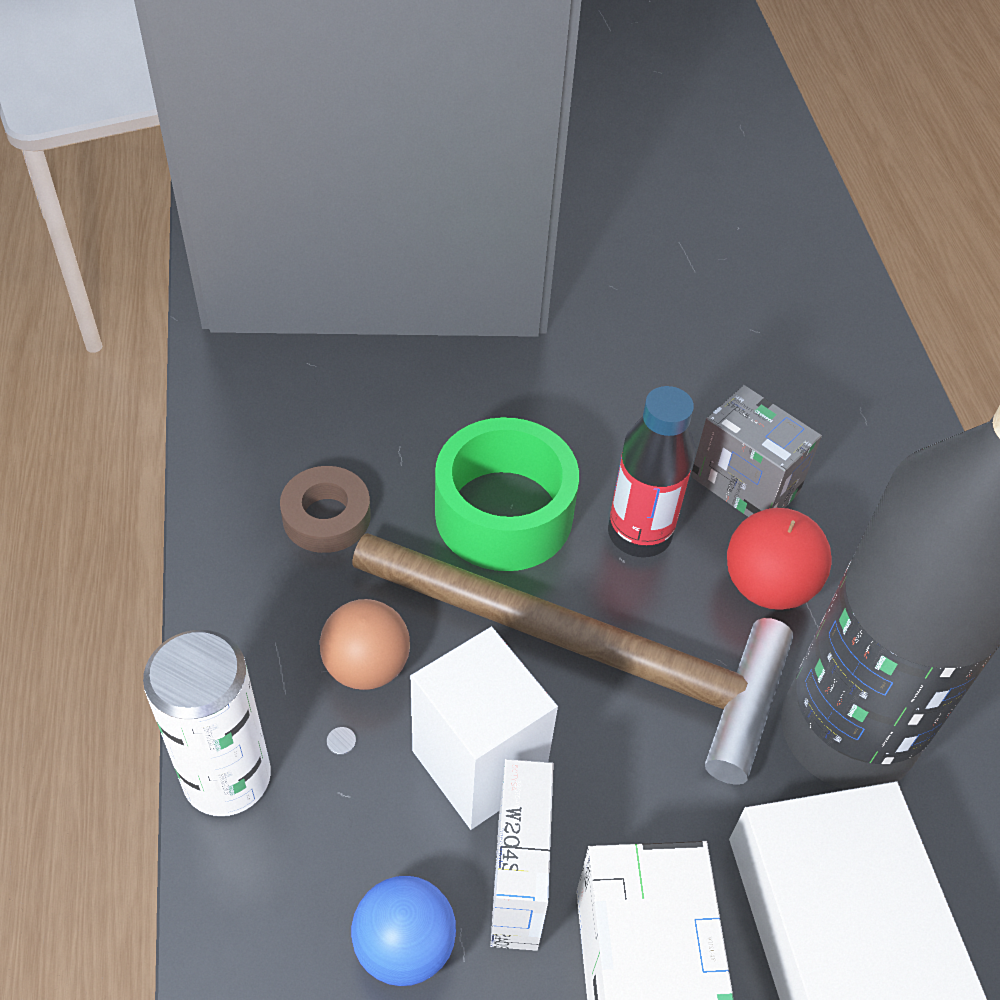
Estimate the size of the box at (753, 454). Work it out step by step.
Actual size ≈ 7.8 cm
Endpoints: (724, 499), (782, 410)
Apparent size = √((782 - 724)² + (499 - 410)²) = 106 px
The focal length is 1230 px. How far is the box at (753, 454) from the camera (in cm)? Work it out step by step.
Depth = focal length × actual size / apparent size = 1230 × 7.8 / 106 = 90.5 cm
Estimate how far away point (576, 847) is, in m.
0.736
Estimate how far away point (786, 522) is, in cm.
81.0
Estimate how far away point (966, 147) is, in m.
2.671
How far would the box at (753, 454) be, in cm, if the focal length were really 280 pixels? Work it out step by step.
Depth = focal length × actual size / apparent size = 280 × 7.8 / 106 = 20.6 cm
